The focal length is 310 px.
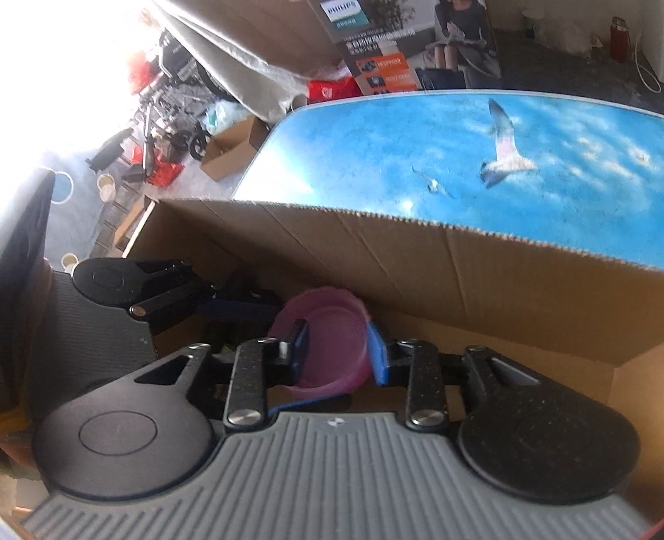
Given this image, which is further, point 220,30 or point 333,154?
point 220,30

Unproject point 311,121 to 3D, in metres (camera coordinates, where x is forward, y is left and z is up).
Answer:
(0.363, 0.031, 0.165)

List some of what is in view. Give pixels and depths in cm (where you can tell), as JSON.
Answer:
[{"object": "open cardboard box", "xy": [456, 270], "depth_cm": 10.9}, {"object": "pink plastic bowl", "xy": [332, 344]}]

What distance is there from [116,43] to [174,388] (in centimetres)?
244.0

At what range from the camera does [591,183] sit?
0.17m

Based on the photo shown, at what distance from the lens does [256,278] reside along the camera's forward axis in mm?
262

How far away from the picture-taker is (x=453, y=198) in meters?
0.22

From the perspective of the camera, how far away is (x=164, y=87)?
127.0 cm

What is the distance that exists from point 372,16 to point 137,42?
1586 mm

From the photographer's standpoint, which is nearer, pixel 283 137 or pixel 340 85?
pixel 283 137

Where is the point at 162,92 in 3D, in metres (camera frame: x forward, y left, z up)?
(1.277, 0.899, 0.841)

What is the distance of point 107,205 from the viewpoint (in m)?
1.75

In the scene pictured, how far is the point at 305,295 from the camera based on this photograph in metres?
0.18

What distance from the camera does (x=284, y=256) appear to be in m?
0.19

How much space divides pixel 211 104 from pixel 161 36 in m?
0.50

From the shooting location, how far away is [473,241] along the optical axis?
8.6 cm

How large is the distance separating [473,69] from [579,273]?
0.86 meters

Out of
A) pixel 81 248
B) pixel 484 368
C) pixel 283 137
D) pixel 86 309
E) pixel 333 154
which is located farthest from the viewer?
pixel 81 248
